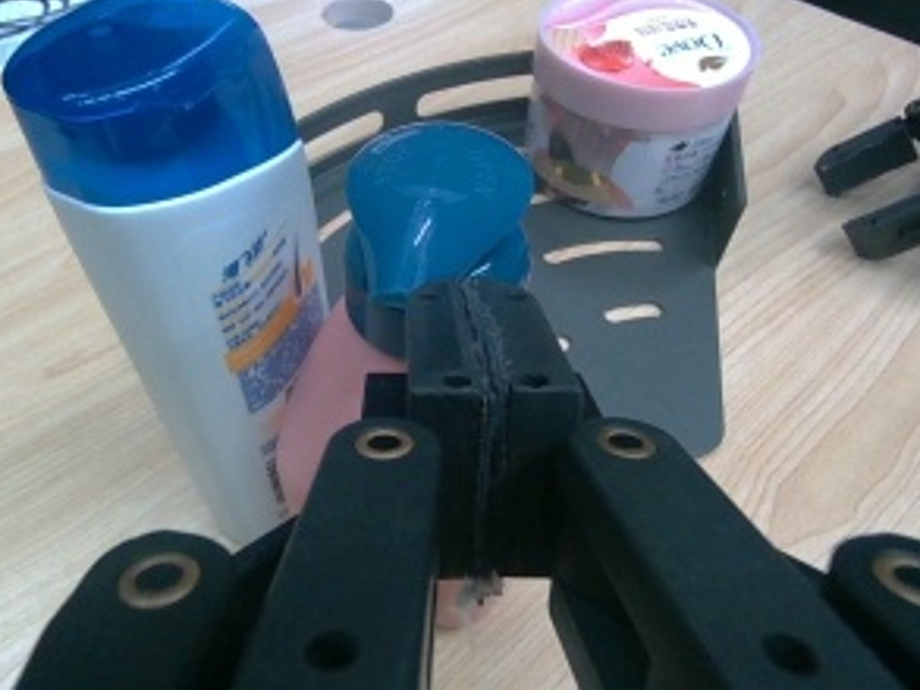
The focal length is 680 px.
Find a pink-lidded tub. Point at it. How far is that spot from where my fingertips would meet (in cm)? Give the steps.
Where the fingertips would meet: at (460, 359), depth ≈ 11.4 cm
Pink-lidded tub: at (638, 92), depth ≈ 27.5 cm
Ahead = object depth − fingertip depth = 27.5 − 11.4 = 16.1 cm
Right of the fingertips ≈ 8.6 cm
Down from the fingertips ≈ -9.7 cm
Total distance = √(ahead² + right² + down²) = √(16.1² + 8.6² + (-9.7)²) = 20.7 cm
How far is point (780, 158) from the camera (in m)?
0.360
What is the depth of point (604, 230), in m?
0.322
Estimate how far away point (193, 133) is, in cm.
10.4
